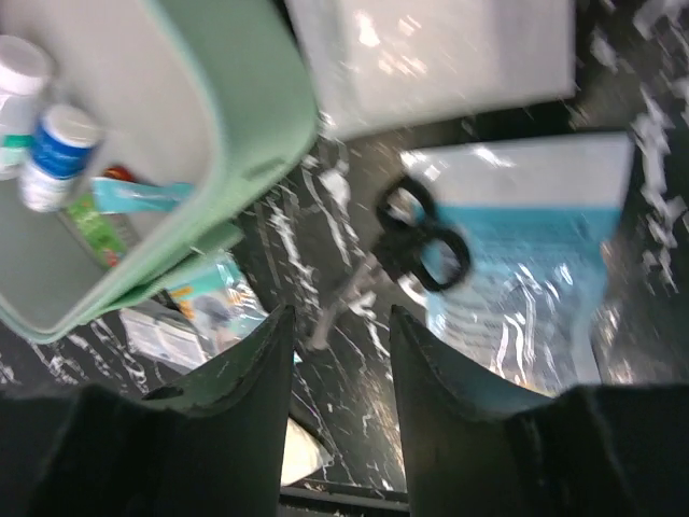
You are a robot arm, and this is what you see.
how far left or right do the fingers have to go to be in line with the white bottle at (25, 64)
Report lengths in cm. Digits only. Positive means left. 18.3
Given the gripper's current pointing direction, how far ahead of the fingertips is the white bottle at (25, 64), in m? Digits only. 0.160
